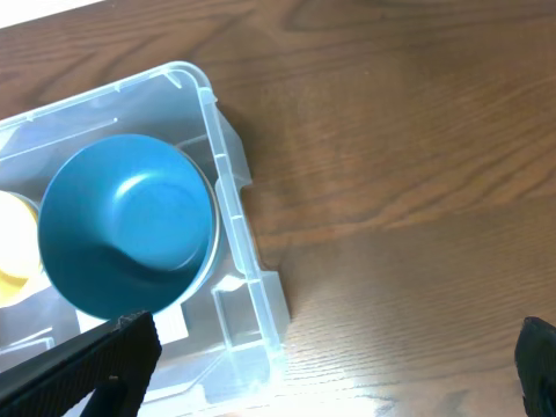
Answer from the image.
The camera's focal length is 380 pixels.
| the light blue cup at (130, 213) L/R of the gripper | left |
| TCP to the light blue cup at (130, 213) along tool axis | 0.283 meters |
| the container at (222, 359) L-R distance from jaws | left by 0.121 meters |
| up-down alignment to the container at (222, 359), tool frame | down by 0.253 meters |
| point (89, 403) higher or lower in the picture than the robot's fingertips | lower |
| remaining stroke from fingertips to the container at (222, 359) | 0.232 meters |
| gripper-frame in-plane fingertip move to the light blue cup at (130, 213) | left by 0.214 meters, down by 0.099 meters |
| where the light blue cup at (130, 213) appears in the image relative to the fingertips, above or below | above |
